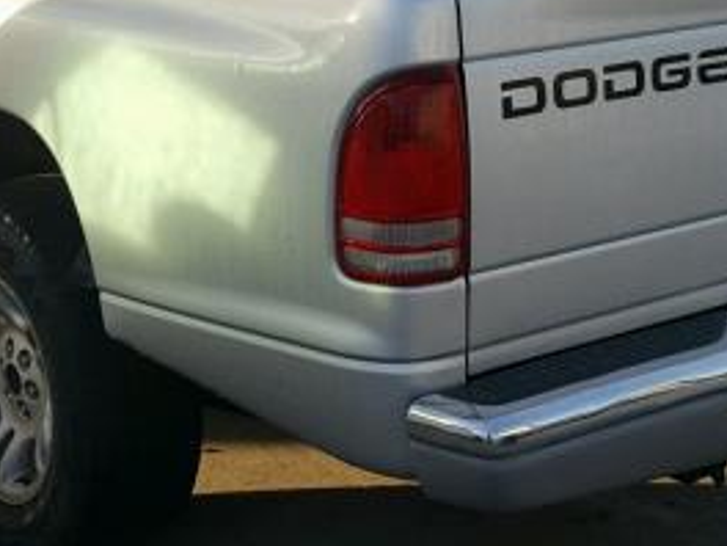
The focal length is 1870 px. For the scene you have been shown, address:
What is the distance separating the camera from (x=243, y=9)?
313 centimetres

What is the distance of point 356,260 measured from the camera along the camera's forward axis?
9.78 ft

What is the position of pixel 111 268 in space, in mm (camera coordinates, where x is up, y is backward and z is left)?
(8, -3459, 468)

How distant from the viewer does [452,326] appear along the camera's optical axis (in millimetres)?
3005

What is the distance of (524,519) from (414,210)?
1544mm

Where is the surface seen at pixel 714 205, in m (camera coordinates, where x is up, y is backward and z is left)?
(0.12, -3.30, -0.62)

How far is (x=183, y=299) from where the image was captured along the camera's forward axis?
330 cm

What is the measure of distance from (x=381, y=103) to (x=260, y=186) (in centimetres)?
30

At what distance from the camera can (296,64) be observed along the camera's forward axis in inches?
118

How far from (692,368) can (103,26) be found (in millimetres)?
1217

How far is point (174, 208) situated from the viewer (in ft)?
10.7

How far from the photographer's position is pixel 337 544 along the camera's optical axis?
4193 millimetres

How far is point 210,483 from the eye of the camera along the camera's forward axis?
14.8 ft

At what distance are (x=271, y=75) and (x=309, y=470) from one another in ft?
5.80

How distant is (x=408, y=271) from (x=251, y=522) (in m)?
1.50

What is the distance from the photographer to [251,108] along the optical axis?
3.08 metres

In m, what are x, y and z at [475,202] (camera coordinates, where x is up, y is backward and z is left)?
(0.11, -2.97, -0.18)
